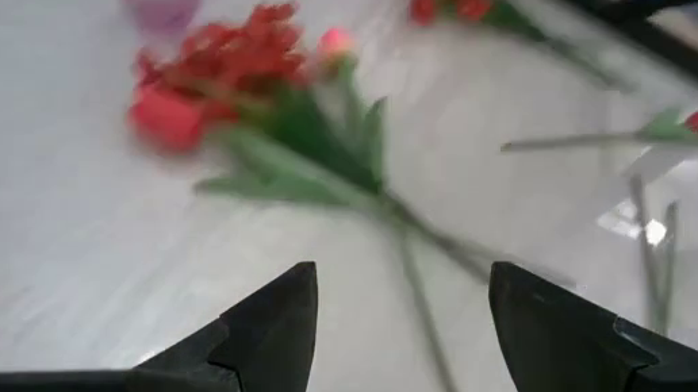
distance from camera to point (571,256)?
~352 mm

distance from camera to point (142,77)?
~282 mm

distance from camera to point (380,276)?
~292 mm

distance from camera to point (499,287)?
~98 mm

